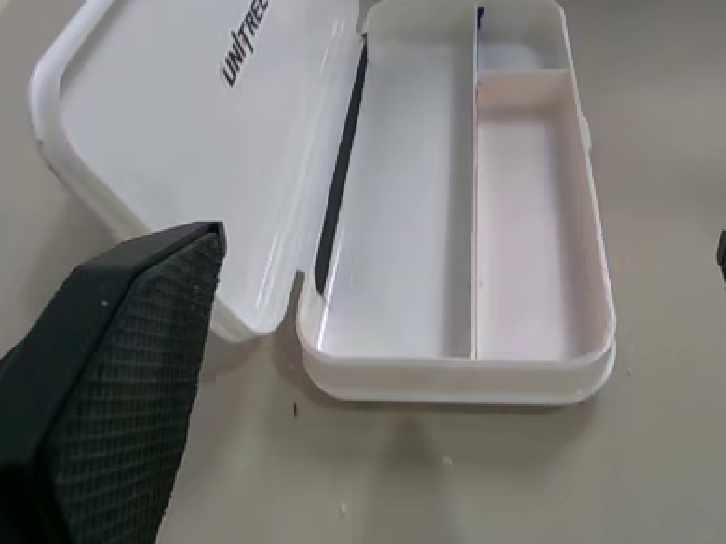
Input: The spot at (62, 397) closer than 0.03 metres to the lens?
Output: No
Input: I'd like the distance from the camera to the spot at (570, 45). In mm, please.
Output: Roughly 297 millimetres
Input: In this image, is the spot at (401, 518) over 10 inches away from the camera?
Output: No
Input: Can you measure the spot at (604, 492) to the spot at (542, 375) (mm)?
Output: Roughly 30 millimetres
